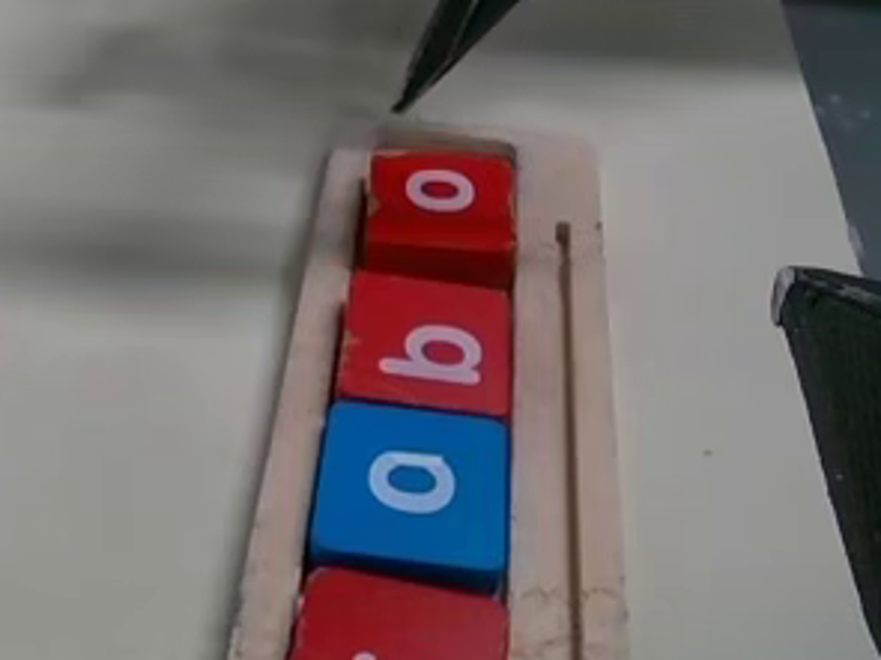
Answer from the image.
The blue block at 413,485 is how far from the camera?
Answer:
I'd say 198 mm.
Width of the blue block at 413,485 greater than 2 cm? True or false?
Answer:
True
